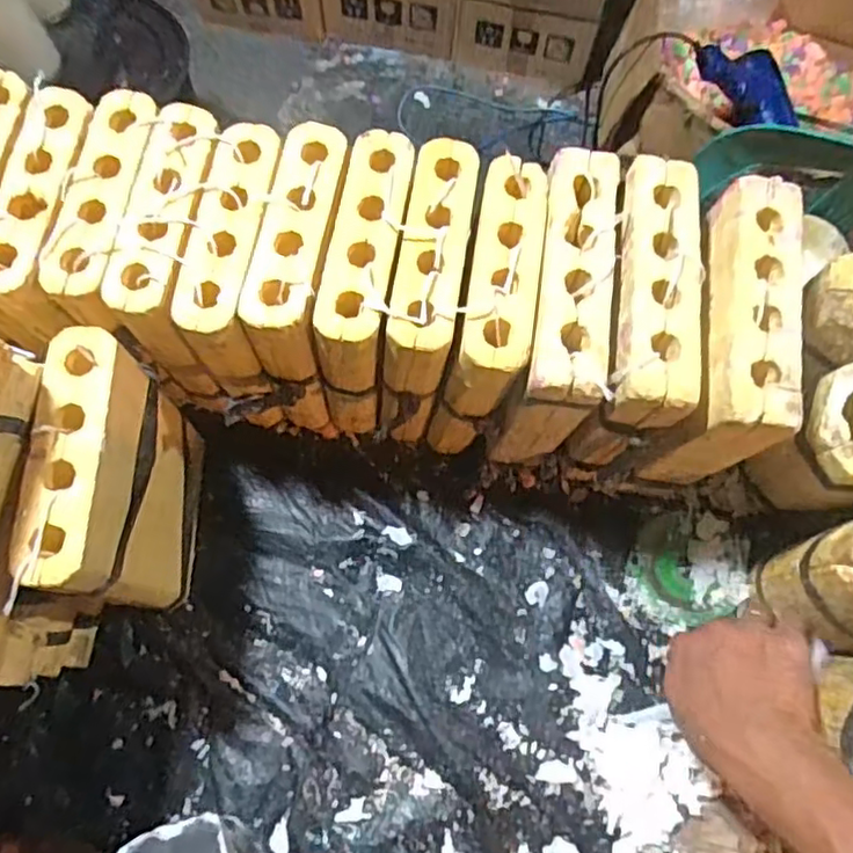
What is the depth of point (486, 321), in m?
0.537
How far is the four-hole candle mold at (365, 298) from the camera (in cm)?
55.6
